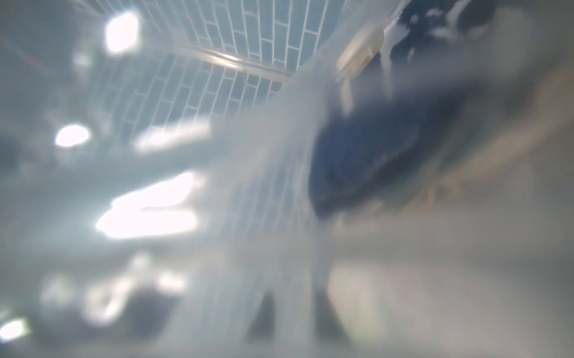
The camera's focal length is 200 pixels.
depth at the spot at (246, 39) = 0.607 m
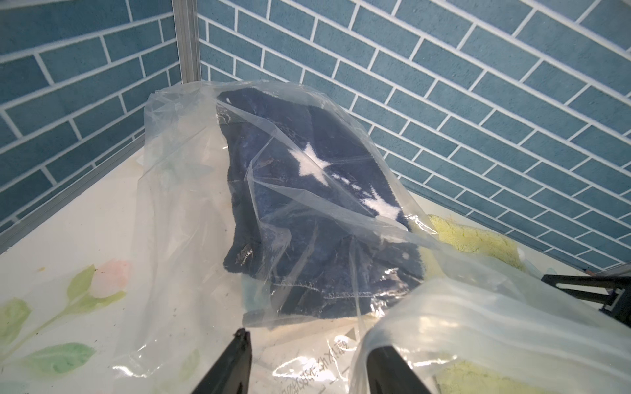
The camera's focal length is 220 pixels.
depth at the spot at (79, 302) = 0.241 m
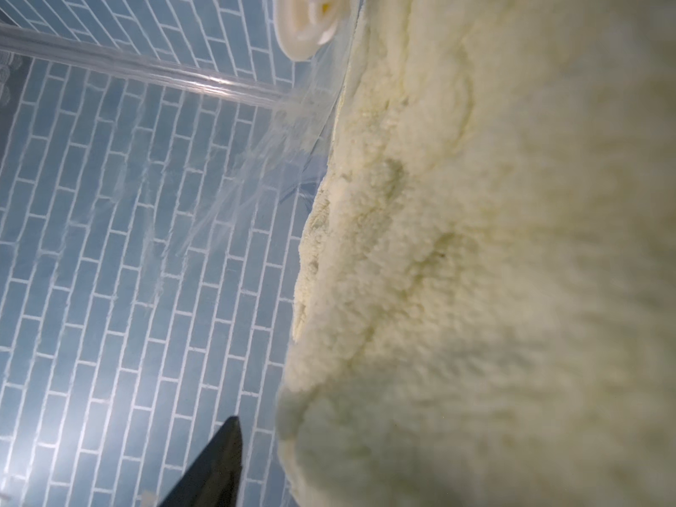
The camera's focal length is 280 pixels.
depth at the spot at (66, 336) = 0.525 m
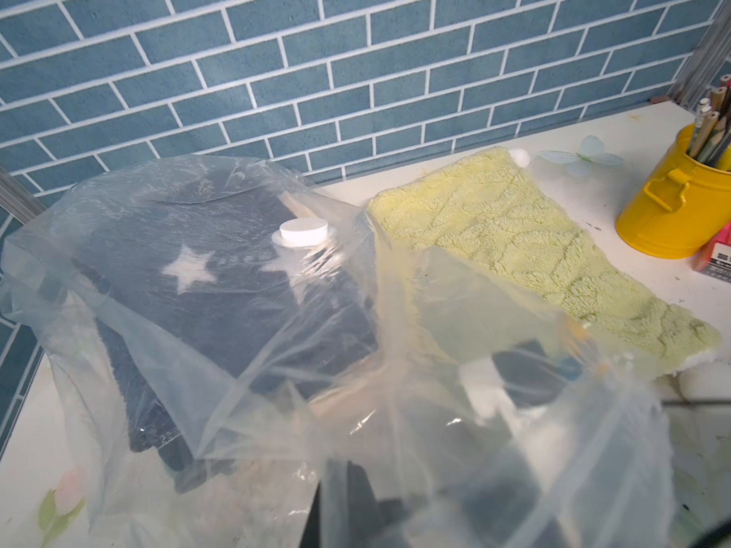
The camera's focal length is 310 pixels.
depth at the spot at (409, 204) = 0.463 m
